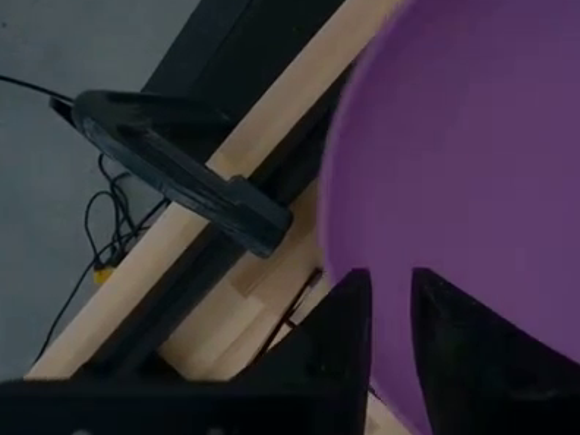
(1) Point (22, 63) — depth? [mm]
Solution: About 1226 mm.
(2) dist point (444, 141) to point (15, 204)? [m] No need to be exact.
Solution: It's about 1.37 m.
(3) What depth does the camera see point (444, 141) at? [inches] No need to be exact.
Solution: 6 in from the camera.
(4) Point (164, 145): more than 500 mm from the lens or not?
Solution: Nope.
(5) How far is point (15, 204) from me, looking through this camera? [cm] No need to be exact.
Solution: The camera is 131 cm from point (15, 204).
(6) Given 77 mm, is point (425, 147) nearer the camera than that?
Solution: Nope.
